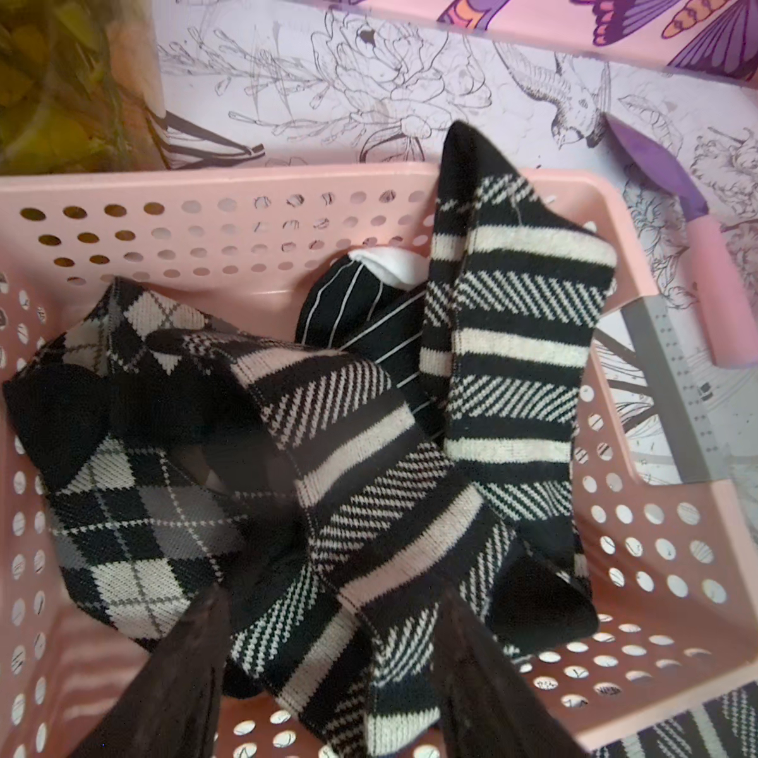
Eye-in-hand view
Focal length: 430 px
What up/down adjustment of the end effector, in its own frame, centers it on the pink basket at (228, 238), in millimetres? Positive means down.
-50
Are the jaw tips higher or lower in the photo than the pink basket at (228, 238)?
Lower.
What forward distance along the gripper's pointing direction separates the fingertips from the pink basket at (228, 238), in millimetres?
145
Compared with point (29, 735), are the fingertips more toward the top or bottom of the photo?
Top.
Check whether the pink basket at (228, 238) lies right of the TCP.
No.
